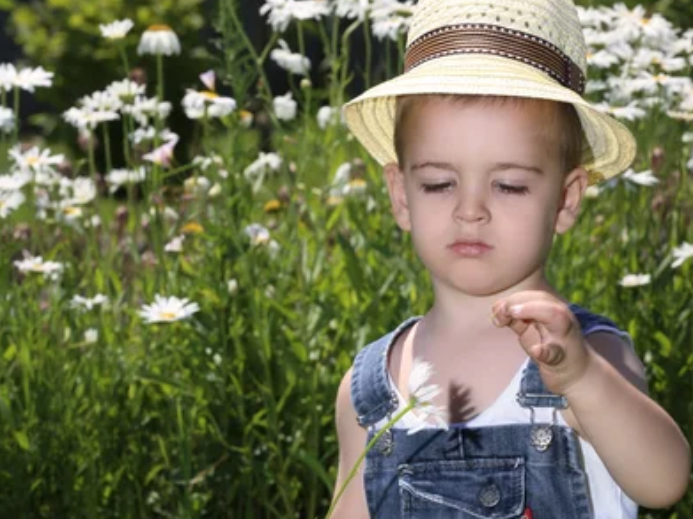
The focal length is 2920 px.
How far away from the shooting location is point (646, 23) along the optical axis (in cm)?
677

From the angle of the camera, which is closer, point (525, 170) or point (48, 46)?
point (525, 170)

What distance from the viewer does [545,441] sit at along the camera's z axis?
3.57 metres

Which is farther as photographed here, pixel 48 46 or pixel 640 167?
pixel 48 46

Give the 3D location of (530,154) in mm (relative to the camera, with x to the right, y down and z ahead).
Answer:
(219, -124, 3484)

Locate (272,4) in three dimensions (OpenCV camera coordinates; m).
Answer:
(-0.17, -0.59, 6.71)

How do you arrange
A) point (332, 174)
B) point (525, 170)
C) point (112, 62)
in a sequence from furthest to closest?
1. point (112, 62)
2. point (332, 174)
3. point (525, 170)

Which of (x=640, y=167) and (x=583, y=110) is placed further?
(x=640, y=167)

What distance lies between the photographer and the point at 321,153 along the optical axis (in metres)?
6.43

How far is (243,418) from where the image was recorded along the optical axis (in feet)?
18.2

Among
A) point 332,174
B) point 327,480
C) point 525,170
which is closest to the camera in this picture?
point 525,170

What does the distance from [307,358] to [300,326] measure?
0.22 feet

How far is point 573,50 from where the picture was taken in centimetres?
373

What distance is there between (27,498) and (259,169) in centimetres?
145

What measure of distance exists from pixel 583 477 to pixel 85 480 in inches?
82.9

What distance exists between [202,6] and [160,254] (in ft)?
42.7

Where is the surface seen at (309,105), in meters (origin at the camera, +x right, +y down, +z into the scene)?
(-0.08, -0.33, 6.29)

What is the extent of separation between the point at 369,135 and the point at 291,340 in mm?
1695

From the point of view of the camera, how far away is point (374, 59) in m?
26.4

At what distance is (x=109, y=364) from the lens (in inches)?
231

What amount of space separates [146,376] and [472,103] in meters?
2.08

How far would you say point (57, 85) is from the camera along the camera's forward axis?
55.8 ft

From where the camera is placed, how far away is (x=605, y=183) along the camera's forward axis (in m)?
6.36
